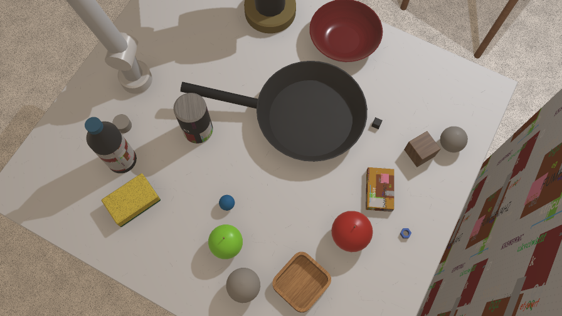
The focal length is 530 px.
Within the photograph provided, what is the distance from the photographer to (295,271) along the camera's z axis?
1078 mm

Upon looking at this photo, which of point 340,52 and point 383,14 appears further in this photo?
point 383,14

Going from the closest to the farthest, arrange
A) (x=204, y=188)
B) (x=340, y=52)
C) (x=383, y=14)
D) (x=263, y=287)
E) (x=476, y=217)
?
(x=263, y=287) < (x=204, y=188) < (x=340, y=52) < (x=476, y=217) < (x=383, y=14)

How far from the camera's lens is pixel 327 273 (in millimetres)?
1058

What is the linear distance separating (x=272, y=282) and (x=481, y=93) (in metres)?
0.637

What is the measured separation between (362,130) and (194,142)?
36.6cm

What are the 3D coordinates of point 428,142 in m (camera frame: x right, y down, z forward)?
(0.311, -0.032, 1.125)

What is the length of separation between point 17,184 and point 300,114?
0.630 metres

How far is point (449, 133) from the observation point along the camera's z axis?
3.701 ft

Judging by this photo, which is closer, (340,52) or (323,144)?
(323,144)

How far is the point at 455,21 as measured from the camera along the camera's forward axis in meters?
2.326

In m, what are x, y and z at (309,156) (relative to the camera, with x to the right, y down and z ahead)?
(0.062, -0.003, 1.158)

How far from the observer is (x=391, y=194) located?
3.654 ft

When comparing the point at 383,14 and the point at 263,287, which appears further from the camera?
the point at 383,14

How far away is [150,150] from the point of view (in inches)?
46.08

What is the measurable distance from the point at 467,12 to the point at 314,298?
1755mm

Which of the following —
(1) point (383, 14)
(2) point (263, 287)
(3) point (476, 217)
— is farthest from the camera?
(1) point (383, 14)

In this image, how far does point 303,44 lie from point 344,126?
22.9 cm

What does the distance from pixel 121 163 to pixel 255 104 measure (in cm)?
30.7

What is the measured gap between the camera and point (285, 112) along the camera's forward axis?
1.197m

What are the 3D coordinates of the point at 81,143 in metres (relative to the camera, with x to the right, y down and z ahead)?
(-0.440, -0.032, 1.177)

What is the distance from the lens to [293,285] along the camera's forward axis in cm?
106.8

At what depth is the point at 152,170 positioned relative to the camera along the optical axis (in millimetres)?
1155
